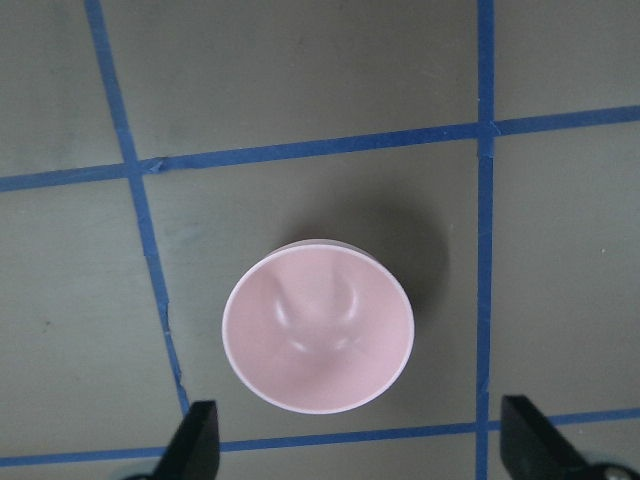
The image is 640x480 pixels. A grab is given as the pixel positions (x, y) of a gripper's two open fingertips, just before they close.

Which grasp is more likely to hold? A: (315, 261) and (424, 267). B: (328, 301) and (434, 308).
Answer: B

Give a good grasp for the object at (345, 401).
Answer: [[343, 313], [422, 317]]

